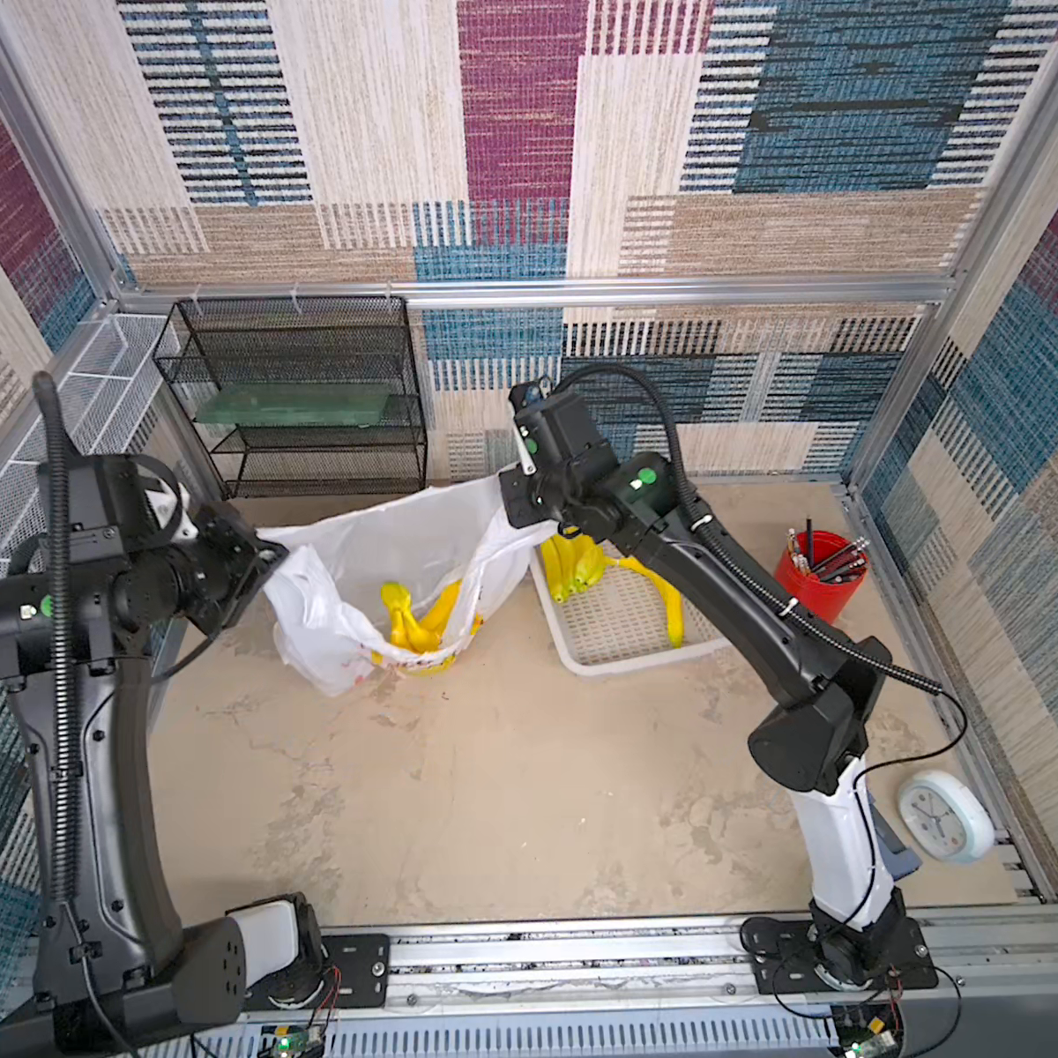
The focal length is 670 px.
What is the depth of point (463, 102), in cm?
78.0
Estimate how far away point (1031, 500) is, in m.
0.86
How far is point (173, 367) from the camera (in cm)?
92.6
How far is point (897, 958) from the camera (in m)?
0.75
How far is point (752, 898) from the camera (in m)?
0.80
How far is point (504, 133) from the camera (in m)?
0.81
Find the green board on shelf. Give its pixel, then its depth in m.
(231, 404), 1.005 m
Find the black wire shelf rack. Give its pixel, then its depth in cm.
(328, 387), 110.1 cm
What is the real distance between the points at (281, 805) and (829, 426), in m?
1.07
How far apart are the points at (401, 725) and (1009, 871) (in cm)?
79.9
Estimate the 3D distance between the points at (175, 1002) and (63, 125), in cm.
93.5
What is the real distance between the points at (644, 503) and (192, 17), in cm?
71.3
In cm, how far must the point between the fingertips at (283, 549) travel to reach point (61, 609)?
27.0
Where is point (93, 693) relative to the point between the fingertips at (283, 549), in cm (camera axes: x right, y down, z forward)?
-1.5, 8.2, -27.2
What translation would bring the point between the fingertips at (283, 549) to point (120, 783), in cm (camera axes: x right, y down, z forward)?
-0.3, 13.5, -26.7
